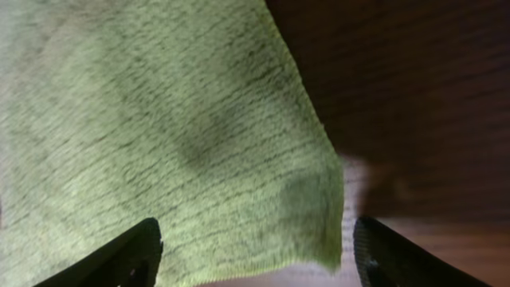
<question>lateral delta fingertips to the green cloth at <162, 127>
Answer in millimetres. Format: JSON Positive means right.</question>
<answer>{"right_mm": -40}</answer>
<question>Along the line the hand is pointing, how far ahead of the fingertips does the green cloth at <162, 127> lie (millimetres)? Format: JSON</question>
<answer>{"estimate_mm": 34}</answer>
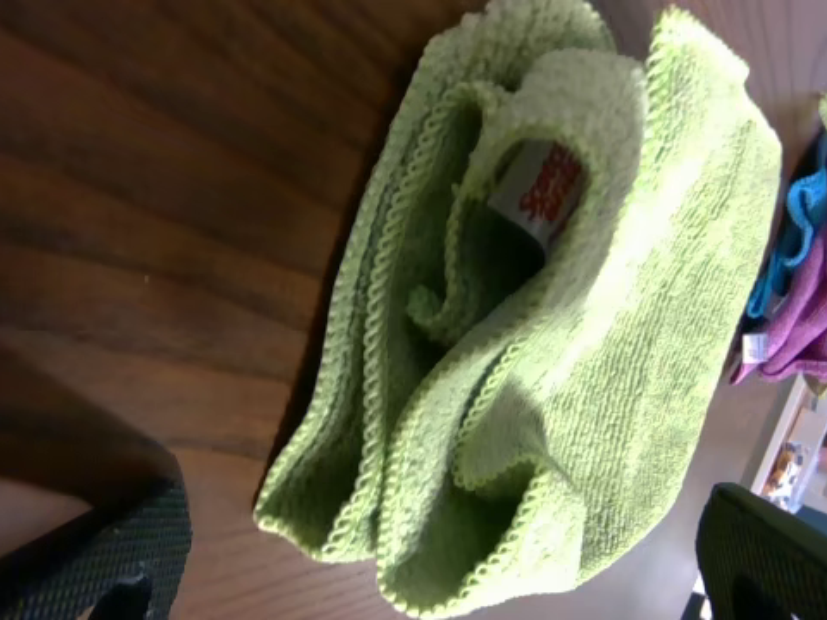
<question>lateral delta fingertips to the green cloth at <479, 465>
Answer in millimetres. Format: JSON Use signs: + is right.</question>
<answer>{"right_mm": 9}</answer>
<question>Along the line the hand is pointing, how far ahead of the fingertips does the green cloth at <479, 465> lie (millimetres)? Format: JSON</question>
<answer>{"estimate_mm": 15}</answer>
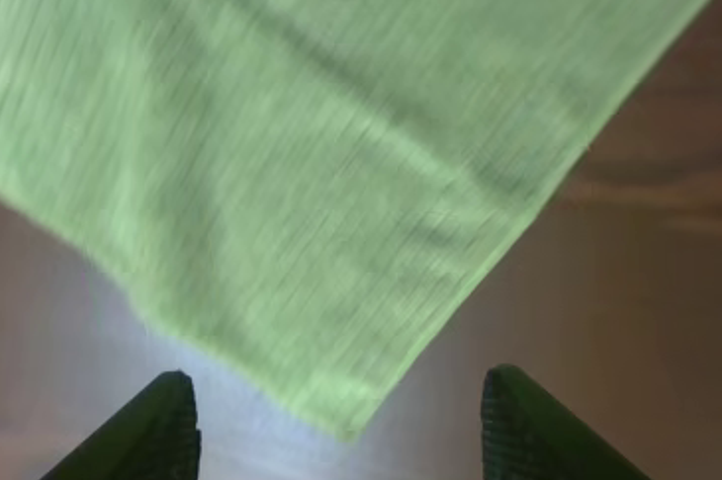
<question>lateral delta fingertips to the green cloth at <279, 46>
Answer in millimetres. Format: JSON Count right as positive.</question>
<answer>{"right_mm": -23}</answer>
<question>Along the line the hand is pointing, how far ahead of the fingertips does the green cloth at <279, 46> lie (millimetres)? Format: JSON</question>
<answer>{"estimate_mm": 212}</answer>
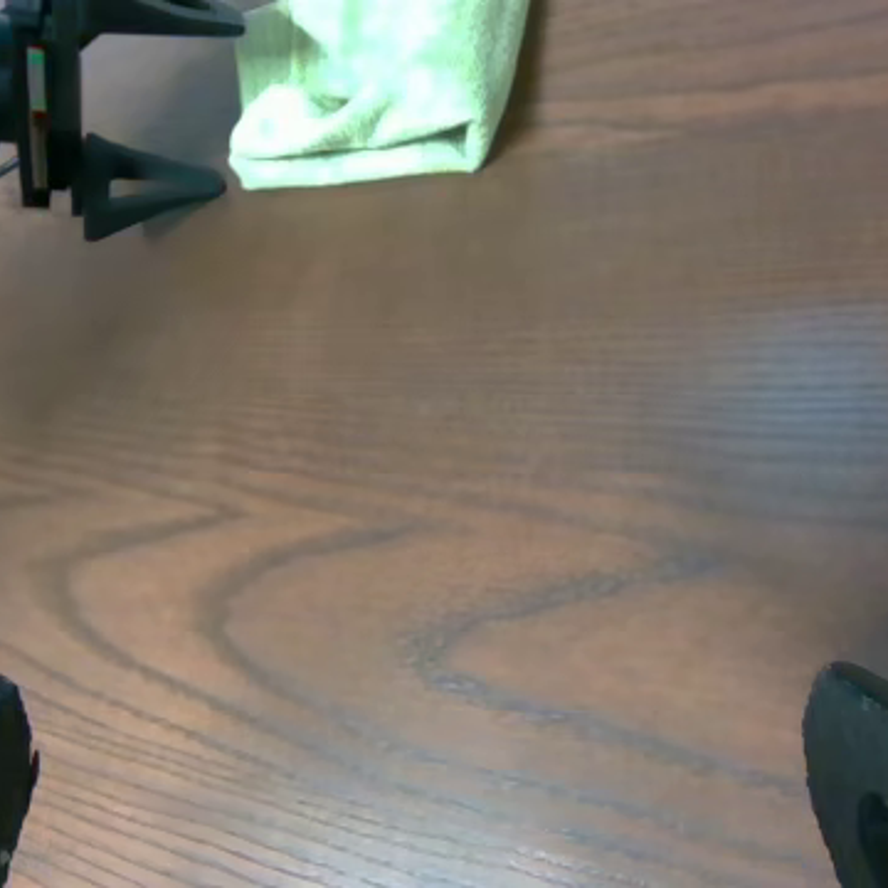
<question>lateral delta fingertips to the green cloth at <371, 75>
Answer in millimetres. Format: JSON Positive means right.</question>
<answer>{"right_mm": -16}</answer>
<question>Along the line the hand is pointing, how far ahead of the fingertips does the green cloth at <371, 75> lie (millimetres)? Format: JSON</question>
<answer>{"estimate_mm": 338}</answer>
